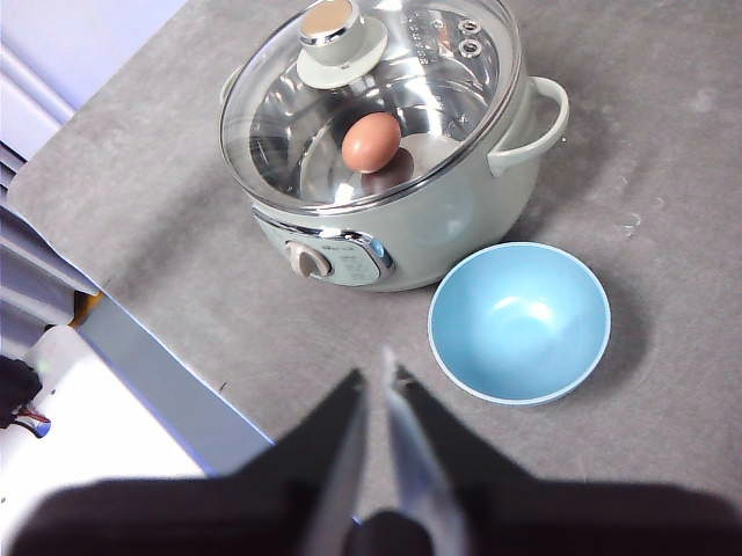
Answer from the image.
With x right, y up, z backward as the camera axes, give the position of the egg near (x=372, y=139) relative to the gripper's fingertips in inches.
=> [-0.2, 5.5, -11.9]
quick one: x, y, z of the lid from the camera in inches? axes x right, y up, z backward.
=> [2.1, 6.9, -18.0]
